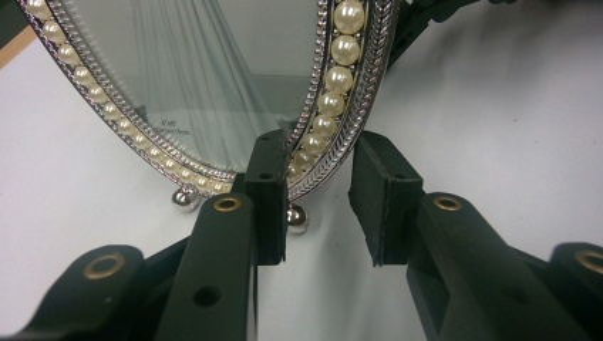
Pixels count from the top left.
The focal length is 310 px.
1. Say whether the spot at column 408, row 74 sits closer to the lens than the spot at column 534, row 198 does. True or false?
false
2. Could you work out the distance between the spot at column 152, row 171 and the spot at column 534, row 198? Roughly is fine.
0.18 m
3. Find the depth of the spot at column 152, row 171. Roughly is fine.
0.17 m
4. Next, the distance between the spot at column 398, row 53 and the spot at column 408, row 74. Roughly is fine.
0.02 m
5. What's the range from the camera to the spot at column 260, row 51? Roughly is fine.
0.10 m
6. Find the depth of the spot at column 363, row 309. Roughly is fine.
0.11 m
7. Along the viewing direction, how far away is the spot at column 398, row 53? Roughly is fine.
0.15 m
